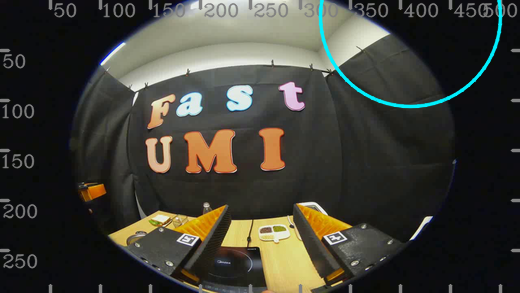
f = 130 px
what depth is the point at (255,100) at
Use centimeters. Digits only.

89.2

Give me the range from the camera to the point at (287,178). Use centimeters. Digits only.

84.5

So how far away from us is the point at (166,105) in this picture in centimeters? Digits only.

81.1

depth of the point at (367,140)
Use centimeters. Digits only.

67.7

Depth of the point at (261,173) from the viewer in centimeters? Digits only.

83.5

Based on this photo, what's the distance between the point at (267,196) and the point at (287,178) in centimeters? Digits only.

19.2

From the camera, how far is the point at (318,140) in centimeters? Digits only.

89.2

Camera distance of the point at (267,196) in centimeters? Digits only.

82.1

